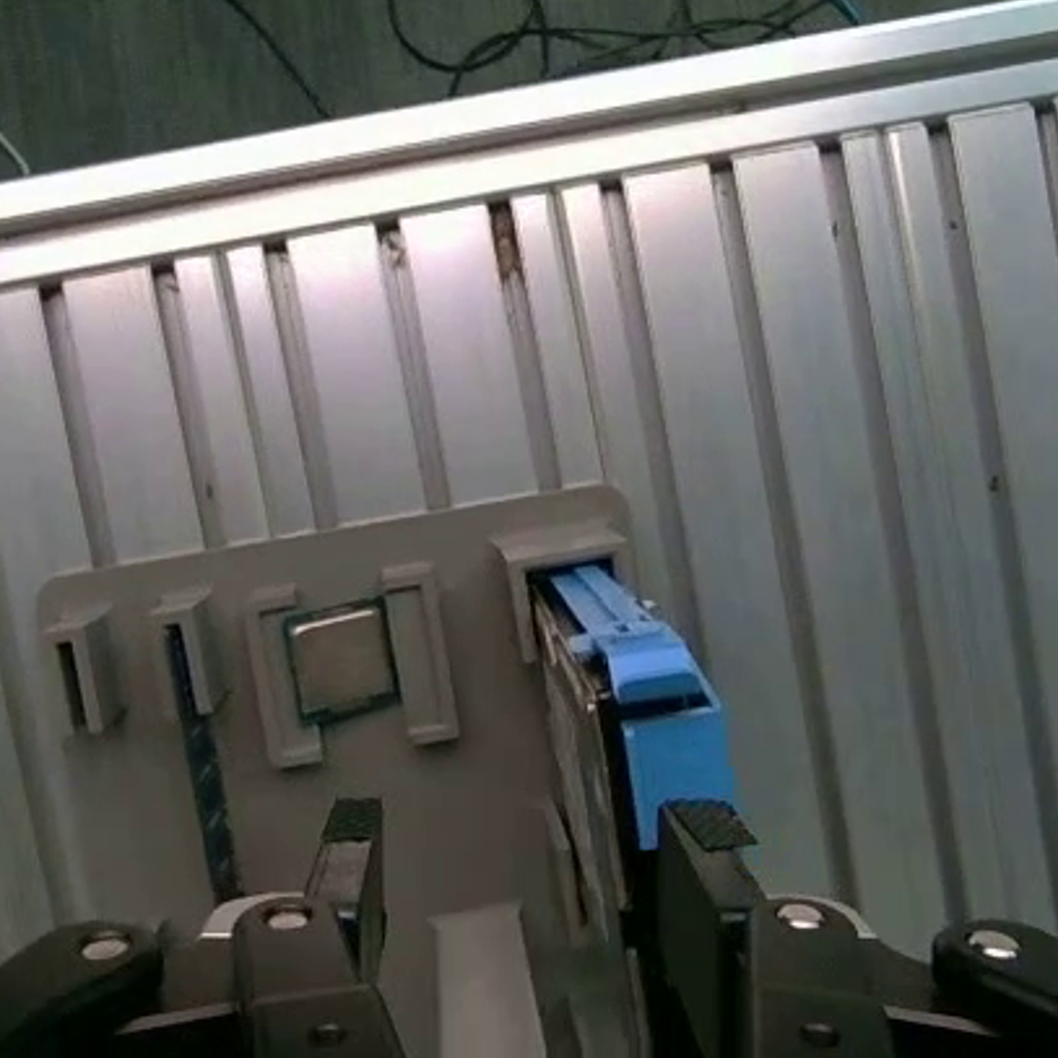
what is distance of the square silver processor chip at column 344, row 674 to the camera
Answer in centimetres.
That's 35 centimetres.
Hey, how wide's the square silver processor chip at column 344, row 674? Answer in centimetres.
3 centimetres, roughly.
